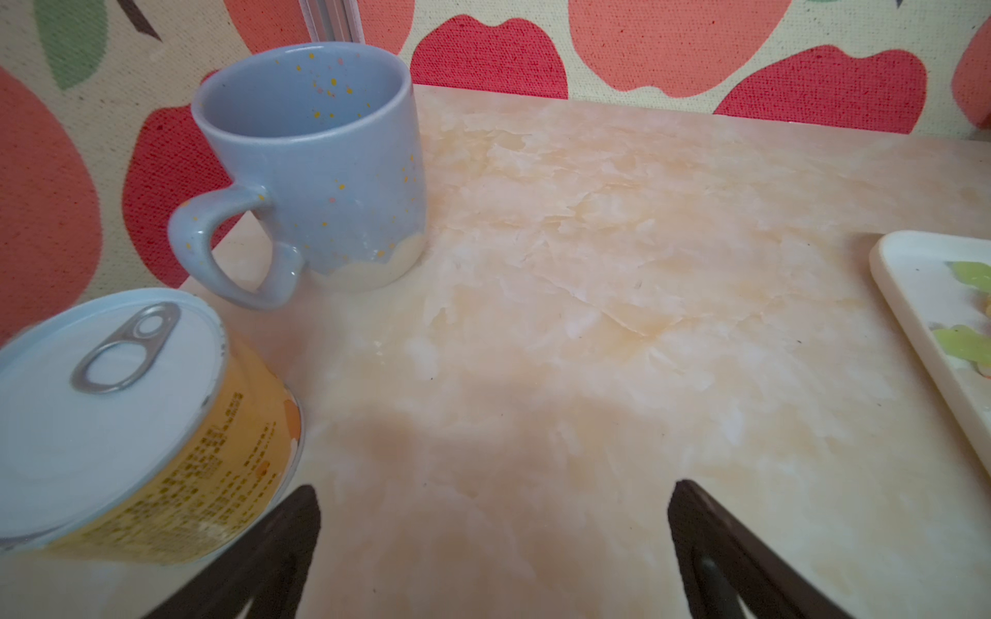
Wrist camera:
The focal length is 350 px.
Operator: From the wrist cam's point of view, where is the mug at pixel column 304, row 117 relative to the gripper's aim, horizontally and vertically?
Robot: Move 10.2 centimetres to the left and 8.8 centimetres up.
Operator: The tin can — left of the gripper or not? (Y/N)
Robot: Y
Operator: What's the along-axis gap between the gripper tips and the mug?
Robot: Still 15.3 centimetres.
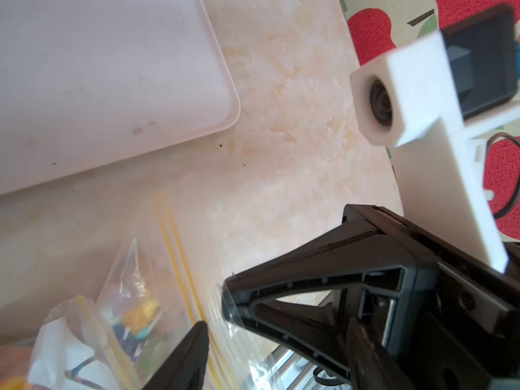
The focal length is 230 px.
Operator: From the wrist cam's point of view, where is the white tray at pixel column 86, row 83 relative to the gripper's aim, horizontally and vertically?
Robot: Move 17.9 centimetres to the left and 8.3 centimetres up.
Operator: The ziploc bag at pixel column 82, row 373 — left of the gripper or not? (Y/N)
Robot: Y
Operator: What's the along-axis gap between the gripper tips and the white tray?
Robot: Still 18.0 centimetres.
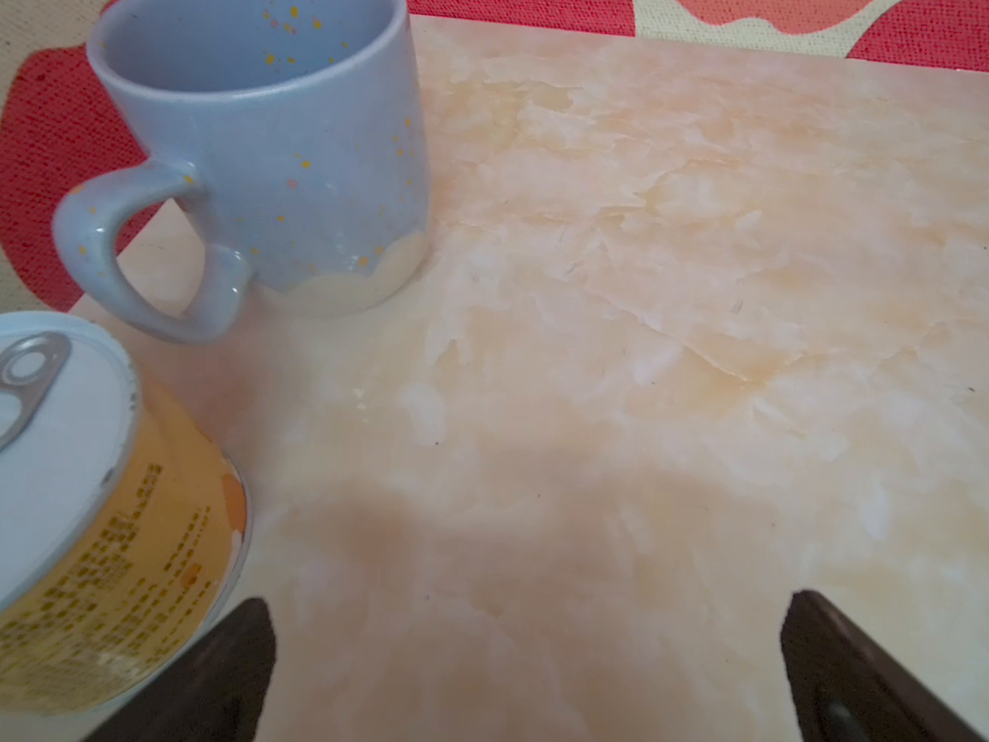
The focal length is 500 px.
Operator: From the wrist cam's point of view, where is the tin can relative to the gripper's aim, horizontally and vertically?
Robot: Move 9.8 centimetres to the left and 1.4 centimetres up.
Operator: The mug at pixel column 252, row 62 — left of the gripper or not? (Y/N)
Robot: Y
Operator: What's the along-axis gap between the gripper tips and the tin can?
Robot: Still 1.3 centimetres.
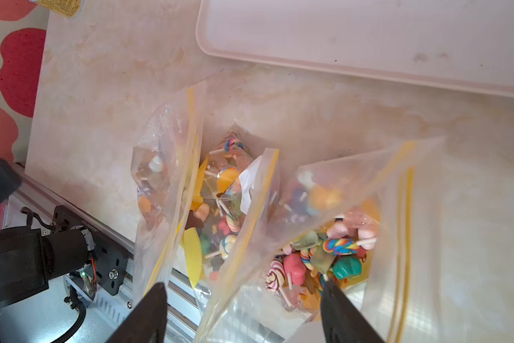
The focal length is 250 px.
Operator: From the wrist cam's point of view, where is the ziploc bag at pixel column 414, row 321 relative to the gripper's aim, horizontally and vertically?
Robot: Move 15.4 centimetres to the right and 13.7 centimetres down.
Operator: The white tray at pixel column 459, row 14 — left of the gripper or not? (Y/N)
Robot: N
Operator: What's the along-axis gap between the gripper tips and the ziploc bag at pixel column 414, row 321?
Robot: Still 7.6 centimetres.
